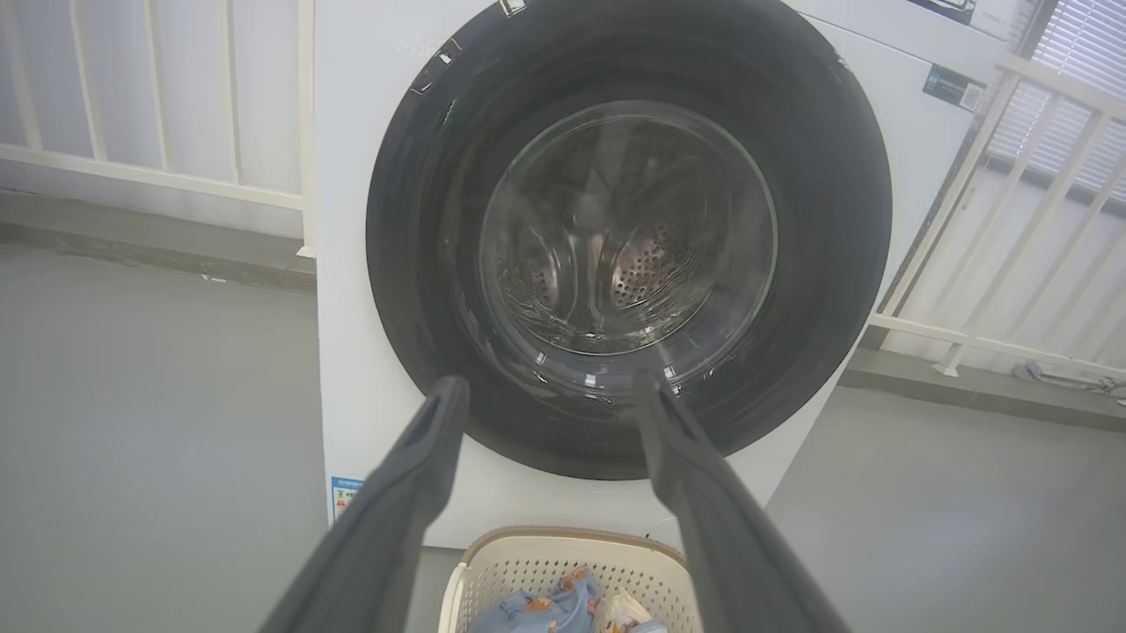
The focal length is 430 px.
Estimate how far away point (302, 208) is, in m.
1.09
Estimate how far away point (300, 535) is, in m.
0.53
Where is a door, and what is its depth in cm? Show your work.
Location: (836, 221)
Edge pixels: (366, 240), (888, 240)
Apparent size = 888 - 366 = 522 px
True size ~ 43.8 cm
Distance = focal length * true size / apparent size = 430 * 43.8 / 522 = 36.1 cm
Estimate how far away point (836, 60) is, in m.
0.31
